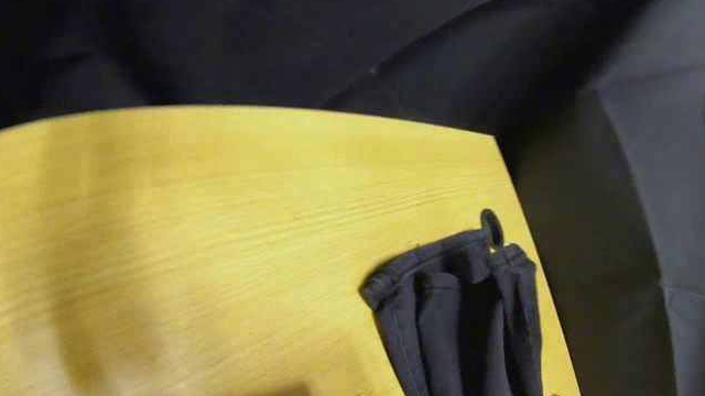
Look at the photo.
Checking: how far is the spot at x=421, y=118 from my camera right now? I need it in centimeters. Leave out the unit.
59.4
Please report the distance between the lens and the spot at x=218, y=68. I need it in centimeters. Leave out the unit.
56.7
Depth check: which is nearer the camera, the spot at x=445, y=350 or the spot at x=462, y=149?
spot at x=445, y=350
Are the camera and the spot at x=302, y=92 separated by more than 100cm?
No.
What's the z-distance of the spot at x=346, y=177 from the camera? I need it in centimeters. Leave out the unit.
26.6
